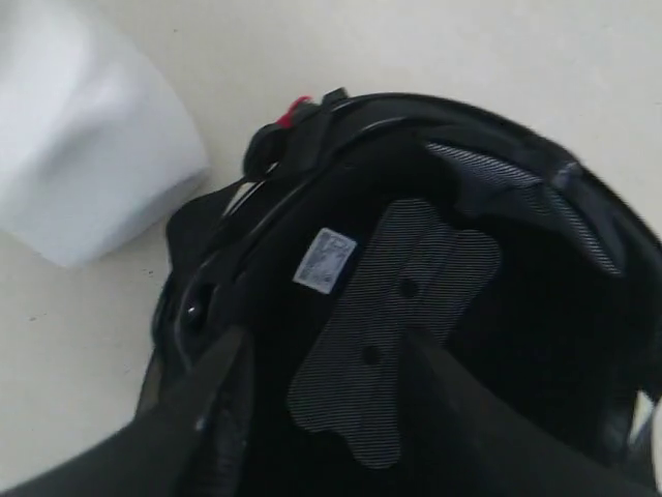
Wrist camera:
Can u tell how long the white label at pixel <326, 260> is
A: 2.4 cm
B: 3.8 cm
B: 3.8 cm
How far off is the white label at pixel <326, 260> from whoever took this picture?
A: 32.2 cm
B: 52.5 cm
A: 32.2 cm
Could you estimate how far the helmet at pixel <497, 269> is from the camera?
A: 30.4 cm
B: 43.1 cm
A: 30.4 cm
